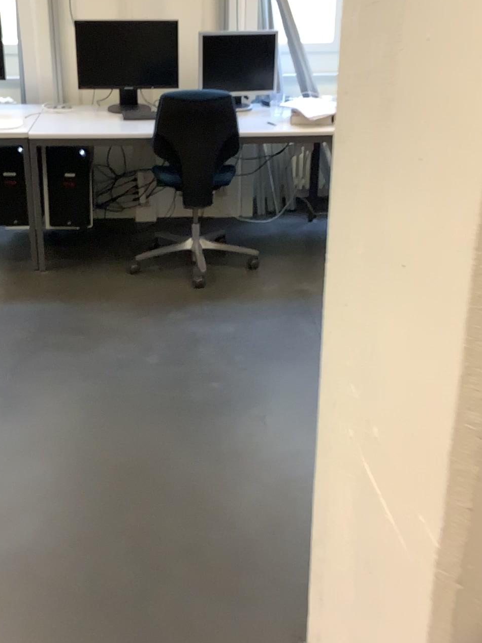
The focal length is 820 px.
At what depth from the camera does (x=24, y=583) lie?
217 cm

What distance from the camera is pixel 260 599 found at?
7.05 feet

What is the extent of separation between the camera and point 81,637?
2.01 m

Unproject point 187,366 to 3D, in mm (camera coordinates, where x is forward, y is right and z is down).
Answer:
(3288, -213, 179)

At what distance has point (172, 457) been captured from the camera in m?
2.70

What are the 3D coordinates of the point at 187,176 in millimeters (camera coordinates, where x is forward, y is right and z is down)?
(3955, -259, -711)

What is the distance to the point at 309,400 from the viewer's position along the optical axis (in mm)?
3065

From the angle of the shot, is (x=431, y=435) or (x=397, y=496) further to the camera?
(x=397, y=496)

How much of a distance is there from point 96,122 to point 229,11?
1.09 metres

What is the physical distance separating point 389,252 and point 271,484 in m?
1.58

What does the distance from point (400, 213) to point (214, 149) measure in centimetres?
301

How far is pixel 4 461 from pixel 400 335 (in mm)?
1874

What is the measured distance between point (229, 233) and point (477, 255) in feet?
12.7

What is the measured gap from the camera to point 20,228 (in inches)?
175

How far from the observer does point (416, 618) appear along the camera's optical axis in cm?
112

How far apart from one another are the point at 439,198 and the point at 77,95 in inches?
157

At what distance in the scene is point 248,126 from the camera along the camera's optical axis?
13.7 ft

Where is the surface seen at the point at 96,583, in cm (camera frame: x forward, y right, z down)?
(218, -38, 68)

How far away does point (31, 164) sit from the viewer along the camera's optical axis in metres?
4.24
